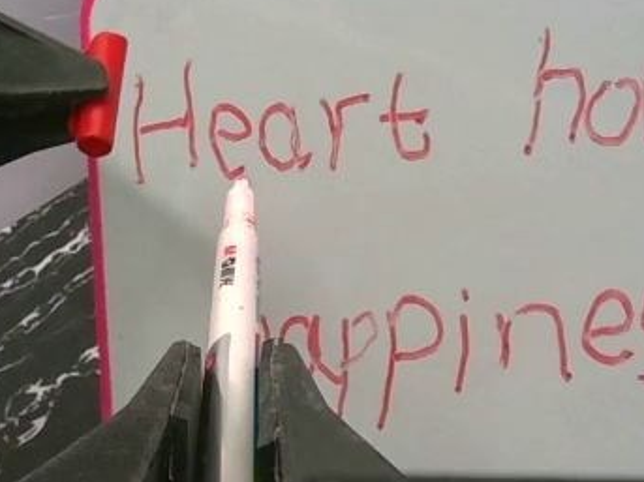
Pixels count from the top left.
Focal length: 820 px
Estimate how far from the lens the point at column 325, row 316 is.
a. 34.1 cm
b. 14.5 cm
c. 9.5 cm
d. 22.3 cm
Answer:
a
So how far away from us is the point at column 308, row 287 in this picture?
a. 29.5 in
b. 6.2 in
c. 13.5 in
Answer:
c
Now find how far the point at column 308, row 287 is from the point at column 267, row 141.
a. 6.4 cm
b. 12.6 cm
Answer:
a
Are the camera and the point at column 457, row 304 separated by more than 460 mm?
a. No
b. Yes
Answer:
a
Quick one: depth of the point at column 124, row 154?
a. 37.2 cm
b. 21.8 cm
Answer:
a
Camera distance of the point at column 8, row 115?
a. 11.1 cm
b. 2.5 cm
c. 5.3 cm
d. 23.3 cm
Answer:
d
